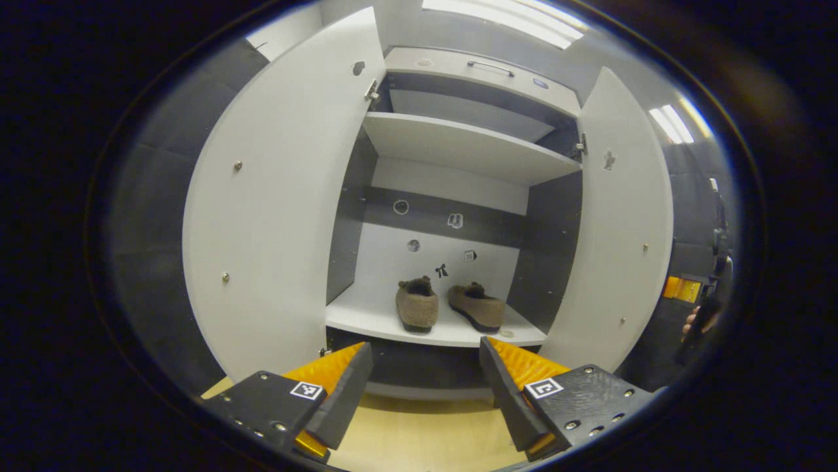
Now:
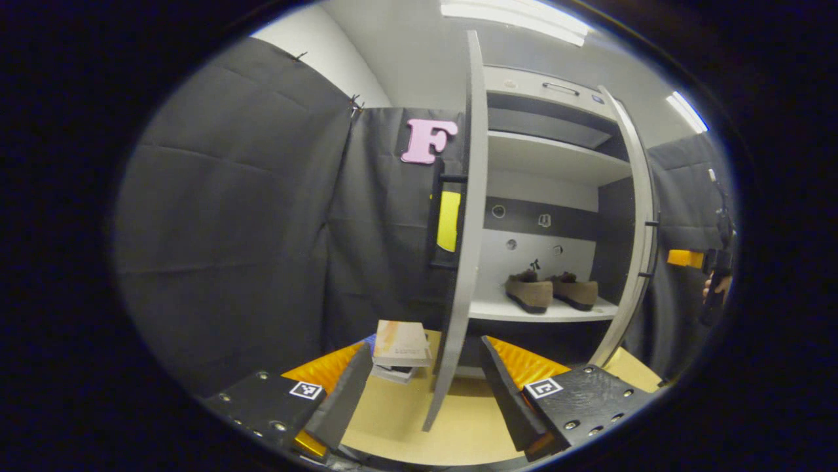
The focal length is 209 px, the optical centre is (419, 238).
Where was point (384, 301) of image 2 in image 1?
hidden
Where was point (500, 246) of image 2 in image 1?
[399, 247]
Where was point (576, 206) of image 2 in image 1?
[499, 206]
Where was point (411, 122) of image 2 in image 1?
hidden
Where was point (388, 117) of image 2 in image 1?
hidden
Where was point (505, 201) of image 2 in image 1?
[409, 196]
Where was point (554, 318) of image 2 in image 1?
[439, 340]
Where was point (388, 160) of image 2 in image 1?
hidden
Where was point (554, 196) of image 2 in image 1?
[471, 193]
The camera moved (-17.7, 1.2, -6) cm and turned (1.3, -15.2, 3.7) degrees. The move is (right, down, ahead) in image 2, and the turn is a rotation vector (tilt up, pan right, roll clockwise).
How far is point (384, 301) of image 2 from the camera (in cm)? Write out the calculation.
In image 1: hidden, so can't triangulate
Depth by eye ≈ 101.0 cm
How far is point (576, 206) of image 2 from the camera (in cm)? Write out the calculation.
In image 1: (499, 206)
Lens distortion: too large to triangulate
Depth by eye ≈ 61.0 cm
